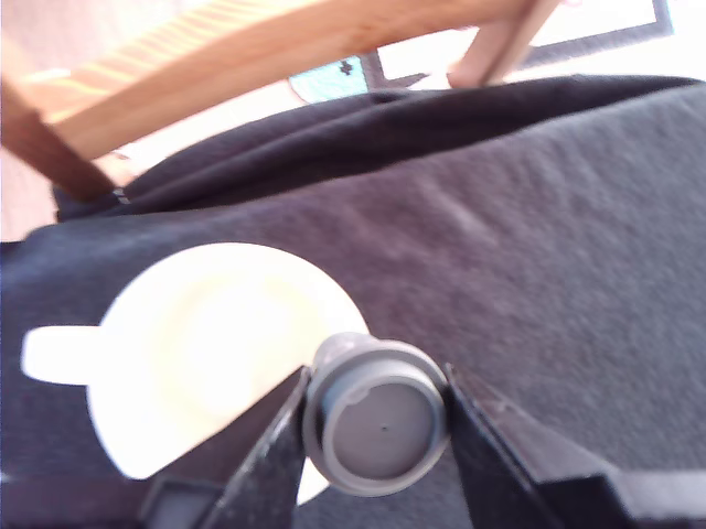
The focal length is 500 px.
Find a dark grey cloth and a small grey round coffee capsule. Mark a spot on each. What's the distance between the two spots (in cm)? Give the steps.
Dark grey cloth: at (511, 230), depth ~ 26.1 cm
Small grey round coffee capsule: at (373, 424), depth ~ 10.9 cm
Offset in the image plane ~ 9.3 cm
Depth offset = 26.1 - 10.9 = 15.2 cm
Total distance = sqrt(offset in the image plane**2 + depth offset**2) = sqrt(9.3**2 + 15.2**2) = 17.8 cm
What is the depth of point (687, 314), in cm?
28.2
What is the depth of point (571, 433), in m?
0.27
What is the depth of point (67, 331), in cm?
21.5
